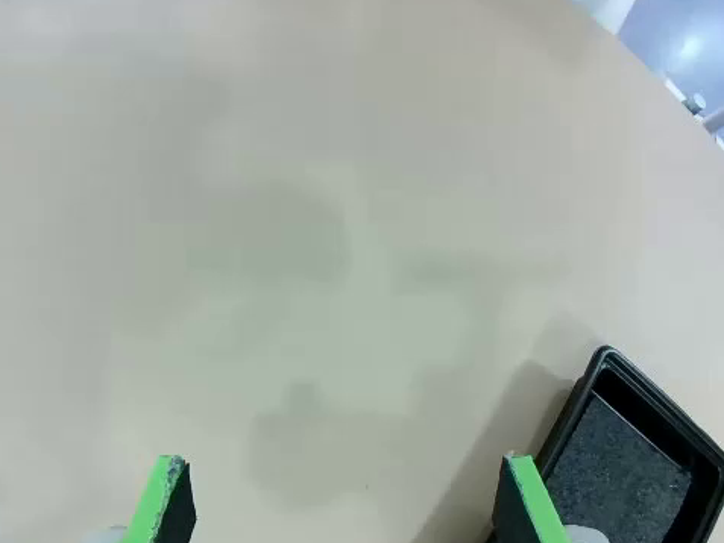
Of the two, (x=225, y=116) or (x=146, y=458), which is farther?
(x=225, y=116)

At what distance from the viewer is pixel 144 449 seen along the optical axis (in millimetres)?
225

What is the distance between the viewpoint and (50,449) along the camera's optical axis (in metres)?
0.215

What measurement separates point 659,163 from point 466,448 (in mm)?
231

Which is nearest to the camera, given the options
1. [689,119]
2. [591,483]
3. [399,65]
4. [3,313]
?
[3,313]

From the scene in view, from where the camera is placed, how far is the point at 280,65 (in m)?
0.280

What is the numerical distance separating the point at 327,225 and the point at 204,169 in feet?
0.220

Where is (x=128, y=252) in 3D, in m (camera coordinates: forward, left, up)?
(0.242, 0.110, 0.010)

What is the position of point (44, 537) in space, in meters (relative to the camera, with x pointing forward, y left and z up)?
(0.204, 0.148, -0.123)

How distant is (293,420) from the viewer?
0.797 ft

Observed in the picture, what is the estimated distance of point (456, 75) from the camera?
0.304 metres

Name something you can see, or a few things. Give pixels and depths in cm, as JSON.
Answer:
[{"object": "shallow black tray", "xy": [694, 463], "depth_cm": 26.9}]

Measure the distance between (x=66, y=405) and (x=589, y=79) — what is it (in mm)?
362

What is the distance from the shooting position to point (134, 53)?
264mm

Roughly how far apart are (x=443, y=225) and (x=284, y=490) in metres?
0.153

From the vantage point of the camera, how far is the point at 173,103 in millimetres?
263

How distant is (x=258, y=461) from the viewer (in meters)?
0.236

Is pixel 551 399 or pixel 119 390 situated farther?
pixel 551 399
